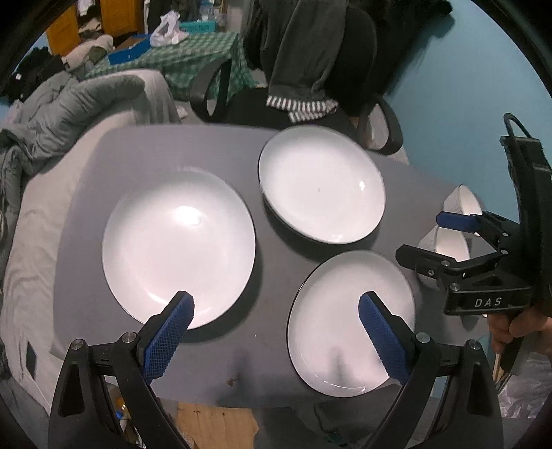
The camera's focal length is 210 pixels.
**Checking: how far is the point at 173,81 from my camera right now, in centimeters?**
94.9

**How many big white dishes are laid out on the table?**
There are three big white dishes.

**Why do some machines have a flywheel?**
A flywheel stores spinning energy, which helps keep the machine's speed steady.

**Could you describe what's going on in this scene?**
A pair of black gripper fingers reaches over a grey table set with large, empty white dishes. A hand at the right holds another black device, and white cups stand near it. Behind the table are a black office chair with a dark garment over it, a green checked cloth and a bed or sofa with rumpled grey fabric.

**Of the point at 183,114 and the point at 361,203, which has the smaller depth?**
point at 361,203

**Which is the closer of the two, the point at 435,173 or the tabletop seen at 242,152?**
tabletop seen at 242,152

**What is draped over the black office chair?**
A dark garment with a striped edge is draped over the chair.

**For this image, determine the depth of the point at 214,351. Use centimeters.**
17.6

